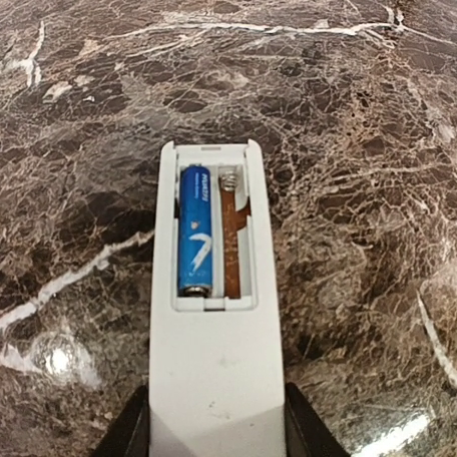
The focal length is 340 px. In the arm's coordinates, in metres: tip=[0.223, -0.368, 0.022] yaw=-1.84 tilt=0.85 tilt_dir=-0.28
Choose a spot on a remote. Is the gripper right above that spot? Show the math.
Remote: pixel (216, 378)
Where the gripper would land: (218, 399)
Gap right in the picture ~ -0.001 m
Gap up in the picture ~ 0.007 m
Picture right, in the arm's axes = (cos(yaw), sin(yaw)) = (cos(-1.84), sin(-1.84)) = (-0.266, -0.964)
Picture up, in the arm's axes = (-sin(yaw), cos(yaw)) = (0.964, -0.266)
Move = gap right * picture right + gap up * picture up = -0.001 * (-0.266, -0.964) + 0.007 * (0.964, -0.266) = (0.007, -0.001) m
New position = tip + move = (0.223, -0.368) + (0.007, -0.001) = (0.230, -0.369) m
Distance to move = sqrt(0.007**2 + (-0.001)**2) = 0.007 m
Lined up (within 0.02 m)? 0.007 < 0.02, so yes
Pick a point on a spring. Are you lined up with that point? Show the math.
Spring: pixel (231, 181)
Where the gripper would land: (218, 399)
Gap right in the picture ~ 0.005 m
Gap up in the picture ~ 0.071 m
Picture right, in the arm's axes = (cos(yaw), sin(yaw)) = (cos(-1.84), sin(-1.84)) = (-0.266, -0.964)
Picture up, in the arm's axes = (-sin(yaw), cos(yaw)) = (0.964, -0.266)
Move = gap right * picture right + gap up * picture up = 0.005 * (-0.266, -0.964) + 0.071 * (0.964, -0.266) = (0.067, -0.024) m
New position = tip + move = (0.223, -0.368) + (0.067, -0.024) = (0.290, -0.392) m
Distance to move = sqrt(0.067**2 + (-0.024)**2) = 0.071 m
Lined up (within 0.02 m)? 0.071 >= 0.02, so no
